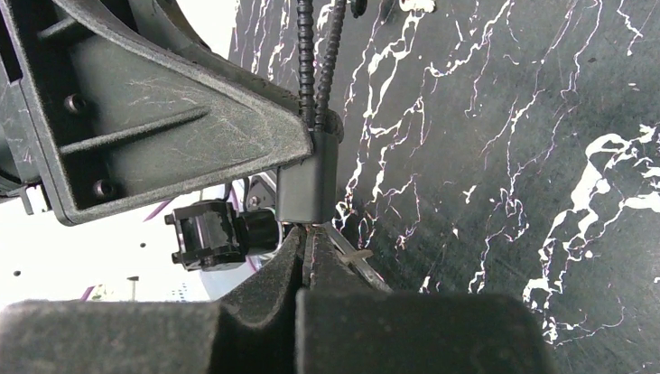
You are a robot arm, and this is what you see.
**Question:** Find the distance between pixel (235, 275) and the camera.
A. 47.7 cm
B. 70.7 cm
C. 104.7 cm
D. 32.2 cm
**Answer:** B. 70.7 cm

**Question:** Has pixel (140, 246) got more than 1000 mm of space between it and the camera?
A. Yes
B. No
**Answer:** B. No

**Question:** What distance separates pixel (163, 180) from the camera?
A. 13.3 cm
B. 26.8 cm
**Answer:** A. 13.3 cm

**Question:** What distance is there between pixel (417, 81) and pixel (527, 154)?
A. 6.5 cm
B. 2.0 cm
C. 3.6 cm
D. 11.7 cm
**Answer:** D. 11.7 cm

